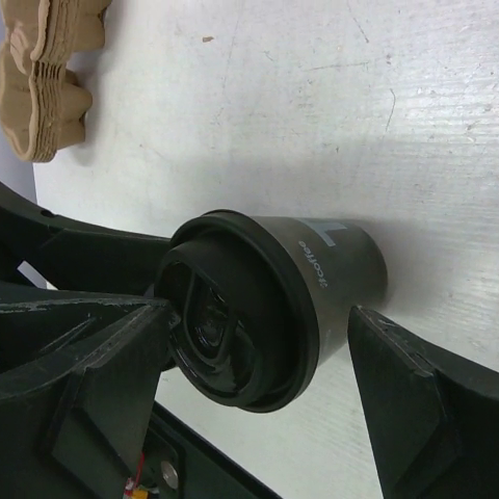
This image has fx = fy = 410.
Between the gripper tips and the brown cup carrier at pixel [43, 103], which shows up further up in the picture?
the brown cup carrier at pixel [43, 103]
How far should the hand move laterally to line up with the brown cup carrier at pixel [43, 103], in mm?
200 left
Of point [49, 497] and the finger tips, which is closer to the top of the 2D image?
the finger tips
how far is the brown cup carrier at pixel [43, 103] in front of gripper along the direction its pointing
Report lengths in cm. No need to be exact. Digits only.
27
